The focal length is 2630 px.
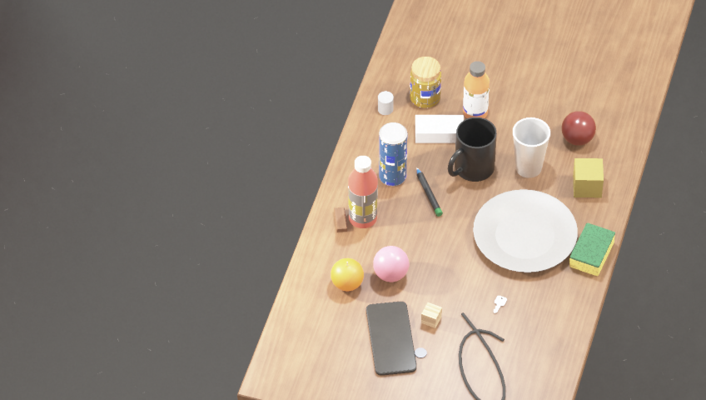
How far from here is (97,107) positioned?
6.382 m

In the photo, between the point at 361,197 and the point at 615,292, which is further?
the point at 615,292

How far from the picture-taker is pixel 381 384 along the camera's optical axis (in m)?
4.748

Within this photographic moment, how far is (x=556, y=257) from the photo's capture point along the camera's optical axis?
16.094 ft

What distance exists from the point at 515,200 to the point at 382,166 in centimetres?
26.1

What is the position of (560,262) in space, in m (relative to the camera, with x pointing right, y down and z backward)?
(0.389, 0.118, -4.917)

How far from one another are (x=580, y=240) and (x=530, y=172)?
19.4 centimetres

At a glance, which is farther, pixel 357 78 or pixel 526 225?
pixel 357 78

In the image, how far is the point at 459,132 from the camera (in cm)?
500.9

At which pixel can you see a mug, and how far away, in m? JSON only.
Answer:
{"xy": [474, 150], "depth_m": 4.965}

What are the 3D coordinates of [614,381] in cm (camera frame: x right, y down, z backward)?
(58.4, 40.5, -587.9)

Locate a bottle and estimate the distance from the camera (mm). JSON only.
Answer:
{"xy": [476, 91], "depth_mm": 5062}

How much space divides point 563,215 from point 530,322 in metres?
0.249

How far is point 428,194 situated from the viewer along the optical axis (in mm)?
5004

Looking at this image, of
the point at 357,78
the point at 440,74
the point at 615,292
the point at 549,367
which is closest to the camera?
the point at 549,367

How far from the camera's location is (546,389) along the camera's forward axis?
4740mm

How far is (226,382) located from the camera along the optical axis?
19.295 ft

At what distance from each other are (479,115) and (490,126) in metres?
0.121

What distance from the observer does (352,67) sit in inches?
254.34
